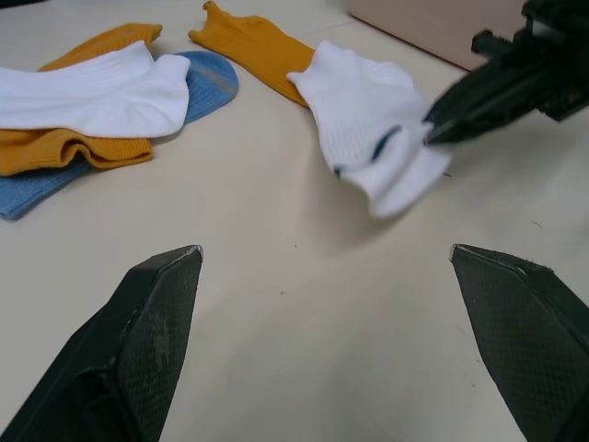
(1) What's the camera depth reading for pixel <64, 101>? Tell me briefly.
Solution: It's about 241 mm away.
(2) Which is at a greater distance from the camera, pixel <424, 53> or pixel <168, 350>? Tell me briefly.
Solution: My answer is pixel <424, 53>.
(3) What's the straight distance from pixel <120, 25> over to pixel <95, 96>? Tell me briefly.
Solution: My estimate is 163 mm.
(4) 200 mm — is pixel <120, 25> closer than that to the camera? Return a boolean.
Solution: false
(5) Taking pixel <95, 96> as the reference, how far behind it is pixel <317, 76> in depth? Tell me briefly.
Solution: Pixel <317, 76> is farther by 42 mm.
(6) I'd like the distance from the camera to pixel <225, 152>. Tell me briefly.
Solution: I'd say 244 mm.
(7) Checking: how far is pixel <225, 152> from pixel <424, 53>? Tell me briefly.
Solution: Looks like 270 mm.
